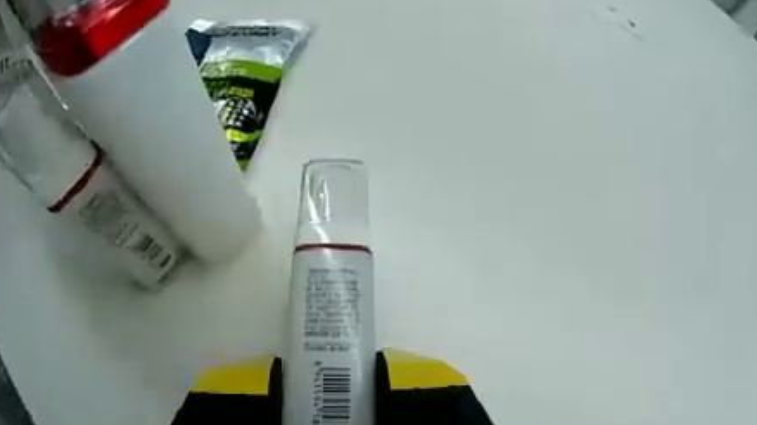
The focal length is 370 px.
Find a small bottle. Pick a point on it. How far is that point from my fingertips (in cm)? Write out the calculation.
Where the fingertips would meet: at (362, 343), depth ≈ 12.8 cm
Small bottle: at (330, 358), depth ≈ 10.1 cm
Forward = object depth - fingertip depth = 10.1 - 12.8 = -2.7 cm
Right of the fingertips ≈ -1.2 cm
Down from the fingertips ≈ -0.7 cm
Total distance = √(forward² + right² + down²) = √((-2.7)² + (-1.2)² + (-0.7)²) = 3.0 cm
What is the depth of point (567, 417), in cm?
11.3
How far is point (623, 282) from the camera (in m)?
0.14
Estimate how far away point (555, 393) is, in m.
0.12
